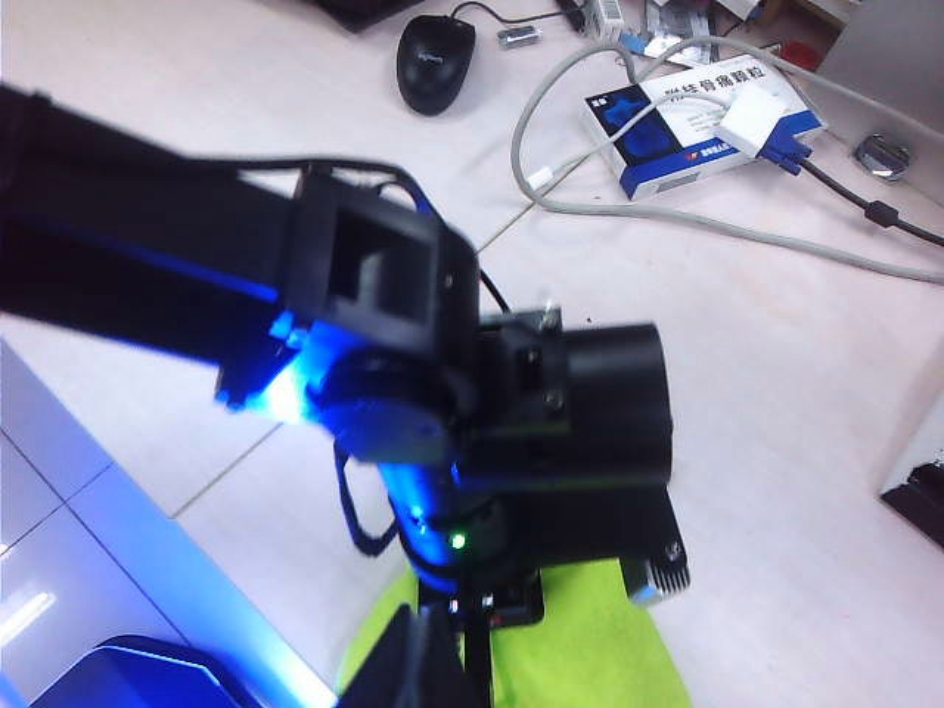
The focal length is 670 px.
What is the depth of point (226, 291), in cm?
15.0
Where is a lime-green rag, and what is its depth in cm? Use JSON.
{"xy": [595, 652], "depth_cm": 39.0}
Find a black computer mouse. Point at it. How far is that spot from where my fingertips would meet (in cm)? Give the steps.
Where the fingertips would meet: pixel (417, 613), depth ≈ 9.6 cm
Black computer mouse: pixel (437, 43), depth ≈ 55.9 cm
Ahead = object depth - fingertip depth = 55.9 - 9.6 = 46.3 cm
Right of the fingertips ≈ -2.7 cm
Down from the fingertips ≈ -29.3 cm
Straight-line distance = √(ahead² + right² + down²) = √(46.3² + (-2.7)² + (-29.3)²) = 54.9 cm
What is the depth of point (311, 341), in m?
0.159
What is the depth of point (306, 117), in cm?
55.7
